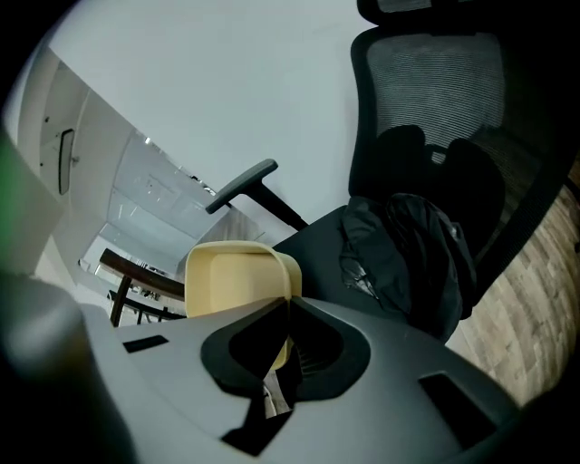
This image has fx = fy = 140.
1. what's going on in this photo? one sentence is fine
a gripper camera looks out at a black mesh office chair with dark clothing on its seat, next to a pale yellow bin in a room with white walls.
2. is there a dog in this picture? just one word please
no
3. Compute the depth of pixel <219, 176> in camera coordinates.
Roughly 454 mm.
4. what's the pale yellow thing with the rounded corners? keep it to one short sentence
it's a plastic bin or tub.
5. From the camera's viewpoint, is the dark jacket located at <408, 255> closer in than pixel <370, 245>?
Yes.
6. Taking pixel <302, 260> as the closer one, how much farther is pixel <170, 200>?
Roughly 1745 mm.
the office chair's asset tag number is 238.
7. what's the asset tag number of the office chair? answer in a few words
it's 238
